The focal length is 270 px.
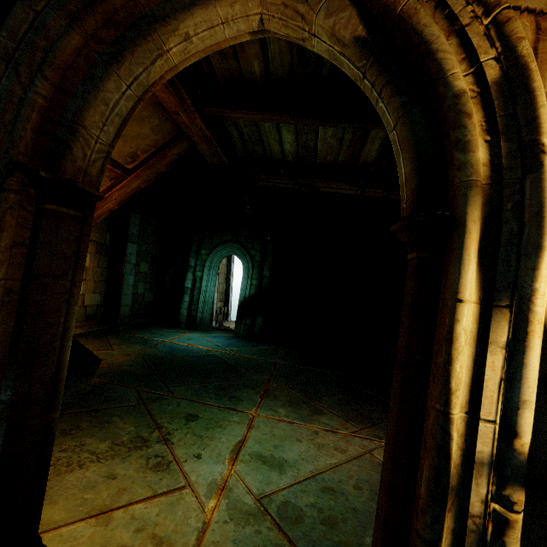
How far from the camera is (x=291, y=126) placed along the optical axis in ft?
13.3

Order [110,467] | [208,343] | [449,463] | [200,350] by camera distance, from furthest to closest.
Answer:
[208,343]
[200,350]
[110,467]
[449,463]

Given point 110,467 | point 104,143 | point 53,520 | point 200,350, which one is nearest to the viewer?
point 104,143

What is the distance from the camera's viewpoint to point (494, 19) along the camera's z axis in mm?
1098

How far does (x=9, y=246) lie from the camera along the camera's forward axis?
4.79ft

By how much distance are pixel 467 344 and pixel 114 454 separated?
15.4ft

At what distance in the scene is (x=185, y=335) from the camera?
38.1 ft

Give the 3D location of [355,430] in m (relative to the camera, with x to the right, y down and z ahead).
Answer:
(1.67, 3.21, 5.61)

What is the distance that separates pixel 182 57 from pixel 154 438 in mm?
4984

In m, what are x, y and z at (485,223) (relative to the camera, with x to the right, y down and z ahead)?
(0.89, -0.21, 1.14)

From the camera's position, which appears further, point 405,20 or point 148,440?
point 148,440

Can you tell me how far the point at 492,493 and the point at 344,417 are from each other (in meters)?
5.67

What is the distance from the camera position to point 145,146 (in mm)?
3758

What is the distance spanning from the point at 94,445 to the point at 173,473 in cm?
132

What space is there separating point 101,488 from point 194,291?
10.2 m

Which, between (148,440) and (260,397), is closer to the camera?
(148,440)

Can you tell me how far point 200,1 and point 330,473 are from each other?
5.42m

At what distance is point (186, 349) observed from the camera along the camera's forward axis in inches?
379

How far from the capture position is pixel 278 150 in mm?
4816

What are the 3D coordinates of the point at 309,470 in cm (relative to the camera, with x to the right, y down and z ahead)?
(55, 299, 416)

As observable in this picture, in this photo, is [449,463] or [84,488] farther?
[84,488]

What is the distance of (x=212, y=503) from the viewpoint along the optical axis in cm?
329

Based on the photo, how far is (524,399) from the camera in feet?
3.25
